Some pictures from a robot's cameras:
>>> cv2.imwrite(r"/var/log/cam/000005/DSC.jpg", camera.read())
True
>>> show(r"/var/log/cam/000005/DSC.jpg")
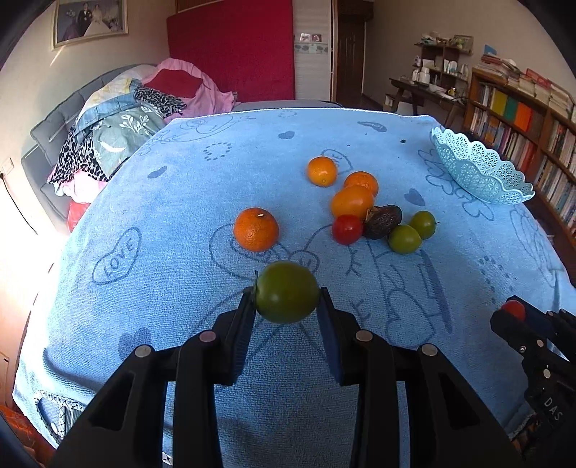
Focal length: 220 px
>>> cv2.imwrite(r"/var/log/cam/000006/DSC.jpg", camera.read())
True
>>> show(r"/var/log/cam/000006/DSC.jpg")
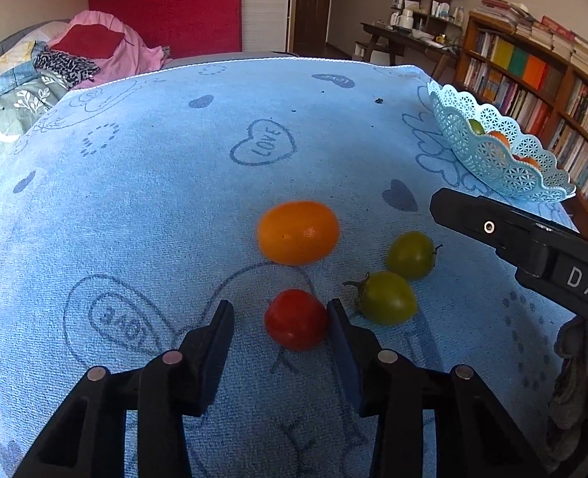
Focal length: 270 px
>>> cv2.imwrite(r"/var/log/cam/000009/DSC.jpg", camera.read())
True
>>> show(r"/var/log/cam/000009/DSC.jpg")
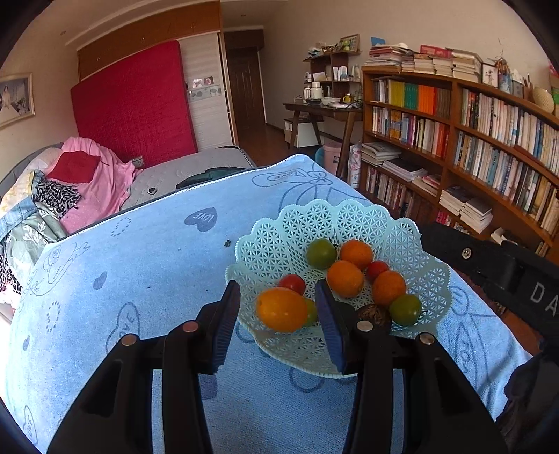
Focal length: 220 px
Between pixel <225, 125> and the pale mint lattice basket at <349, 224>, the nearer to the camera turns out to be the pale mint lattice basket at <349, 224>.
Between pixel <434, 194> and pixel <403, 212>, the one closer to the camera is pixel <434, 194>.
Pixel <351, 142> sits 1944 mm from the camera.
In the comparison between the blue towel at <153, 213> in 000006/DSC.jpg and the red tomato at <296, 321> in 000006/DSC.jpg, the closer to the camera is the red tomato.
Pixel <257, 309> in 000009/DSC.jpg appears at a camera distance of 164 mm.
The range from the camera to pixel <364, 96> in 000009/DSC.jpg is 1354 mm.
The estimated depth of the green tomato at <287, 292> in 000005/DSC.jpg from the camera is 100 mm.
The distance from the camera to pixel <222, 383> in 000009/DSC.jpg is 156 mm.
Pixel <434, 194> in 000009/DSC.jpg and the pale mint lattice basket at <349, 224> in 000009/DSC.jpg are 1239 mm apart.
